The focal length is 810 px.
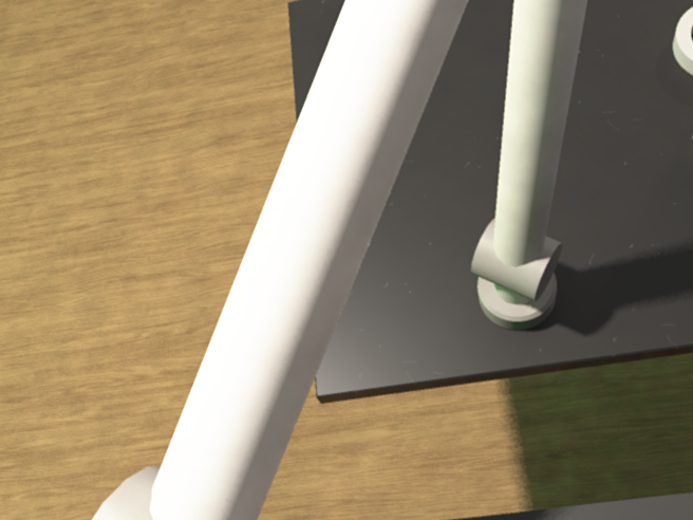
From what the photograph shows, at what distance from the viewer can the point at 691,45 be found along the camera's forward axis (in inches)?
40.13

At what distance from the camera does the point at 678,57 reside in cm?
103.5

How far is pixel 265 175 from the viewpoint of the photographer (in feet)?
6.20

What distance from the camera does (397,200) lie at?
1034 mm

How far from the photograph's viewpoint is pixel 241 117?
197.4 centimetres

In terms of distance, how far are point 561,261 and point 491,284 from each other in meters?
0.10

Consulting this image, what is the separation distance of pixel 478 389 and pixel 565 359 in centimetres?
68.8

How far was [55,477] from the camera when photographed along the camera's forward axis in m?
1.67

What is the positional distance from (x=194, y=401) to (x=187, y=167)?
64.30 inches

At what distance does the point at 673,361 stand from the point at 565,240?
700mm

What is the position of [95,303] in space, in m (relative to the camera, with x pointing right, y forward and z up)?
(-0.567, 1.830, -0.099)

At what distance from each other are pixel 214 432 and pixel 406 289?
0.64 metres

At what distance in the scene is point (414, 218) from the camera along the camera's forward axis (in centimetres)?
101.9

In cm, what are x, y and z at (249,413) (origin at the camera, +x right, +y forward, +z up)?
(-4.2, 35.3, -6.7)

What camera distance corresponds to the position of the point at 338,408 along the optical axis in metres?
1.62

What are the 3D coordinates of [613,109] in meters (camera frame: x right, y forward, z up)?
(0.334, 1.030, 0.189)

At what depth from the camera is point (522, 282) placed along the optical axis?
2.724ft
